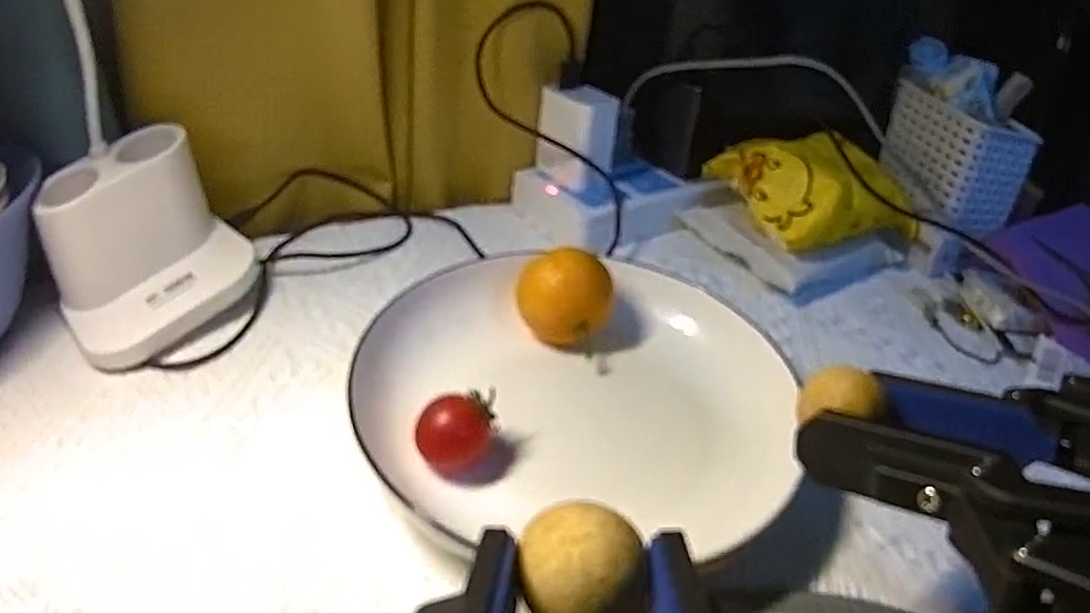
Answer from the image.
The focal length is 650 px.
Q1. In the wrist camera's frame, what's the left/right, up/down and forward/back translation from the white plate located at [668, 427] to the desk lamp located at [141, 260]? Give it in centimeters. Roughly is fine.
A1. left 26 cm, up 8 cm, back 0 cm

Q2. Would the robot find the red cherry tomato located at [457, 427] too wide for its fingers, which open to 5 cm?
A2. no

Q3. I'm trying to figure out the layout here. Is the red cherry tomato located at [457, 427] on the left or the right of the white plate located at [668, 427] in the photo?
A3. left

